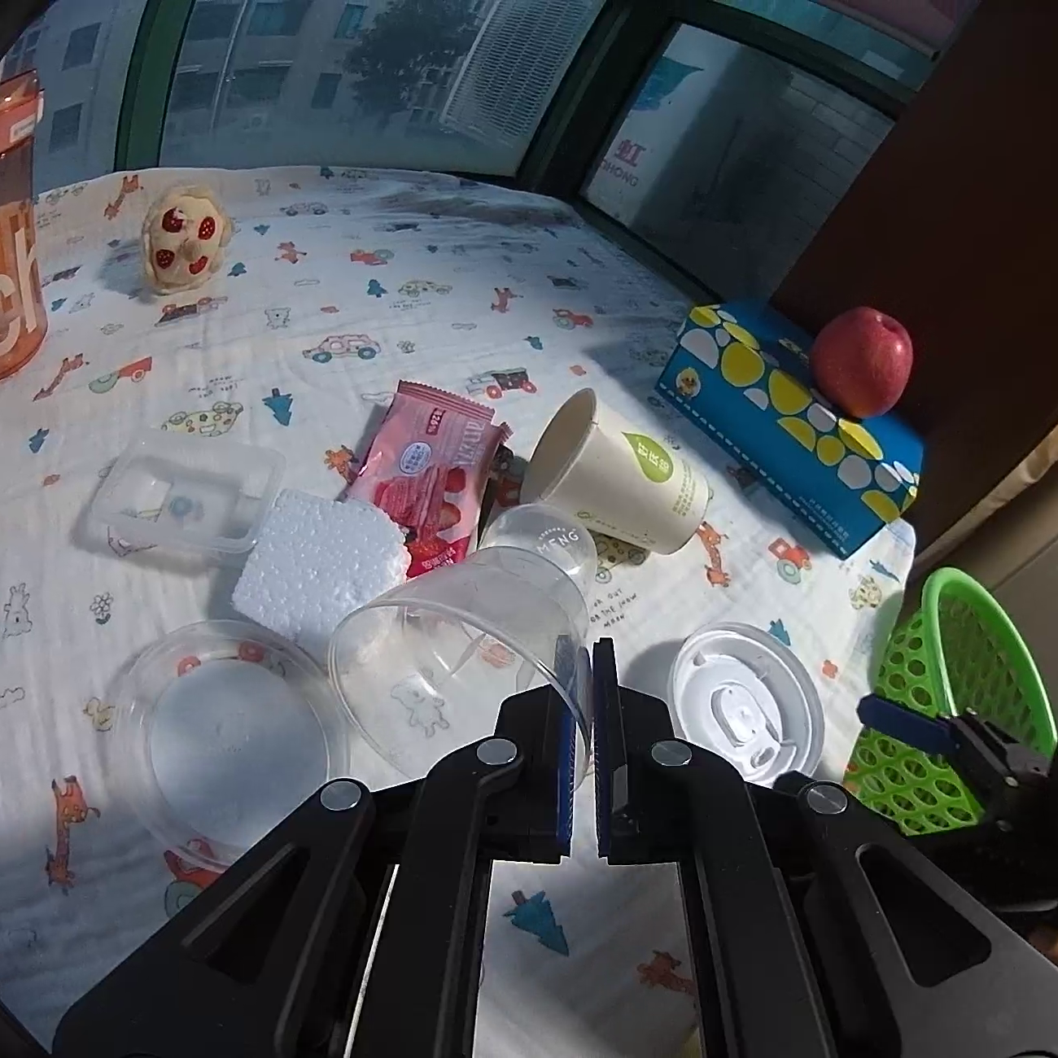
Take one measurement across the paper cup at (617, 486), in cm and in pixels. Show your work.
Physical size ≈ 5.4 cm
Endpoints: (599, 531), (641, 431)
Apparent size = sqrt((641 - 599)^2 + (531 - 431)^2) = 108 px
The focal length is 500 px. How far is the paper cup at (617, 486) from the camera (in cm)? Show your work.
Distance = focal length * physical size / apparent size = 500 * 5.4 / 108 = 25.0 cm
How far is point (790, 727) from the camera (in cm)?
23.9
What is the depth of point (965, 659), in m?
0.391
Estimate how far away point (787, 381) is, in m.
0.335
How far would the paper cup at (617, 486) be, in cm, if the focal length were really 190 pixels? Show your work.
Distance = focal length * physical size / apparent size = 190 * 5.4 / 108 = 9.5 cm
